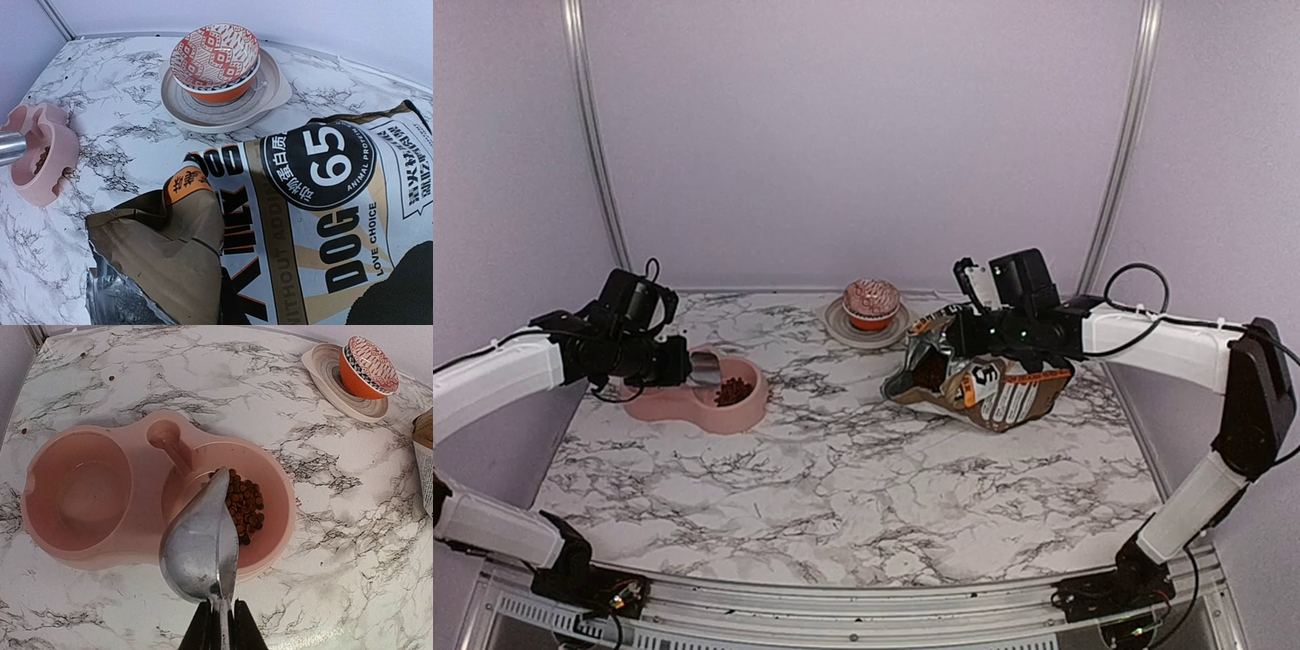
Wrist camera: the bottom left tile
<question>Does the metal scoop at pixel [199, 548] sit beyond the 5 cm mark from the camera? Write 1 for yes and 0 for no.</question>
<answer>1</answer>
<question>Say the depth of the pink double bowl at pixel [81, 548]. (in cm)</question>
<answer>18.0 cm</answer>
<question>How far into the scene is the spot at [235, 497], counting from the camera? (in cm)</question>
<answer>24.2 cm</answer>
<question>Please report the distance between the lens and the spot at [390, 475]. (in cm)</question>
<answer>32.3 cm</answer>
<question>Guess how far the pet food at pixel [245, 504] is from the lens. (in cm)</question>
<answer>24.6 cm</answer>
<question>If I'm looking through this camera, how far away is the spot at [382, 580]? (in cm)</question>
<answer>26.8 cm</answer>
<question>What's the range from the camera to the spot at [293, 405]? (in cm)</question>
<answer>32.0 cm</answer>
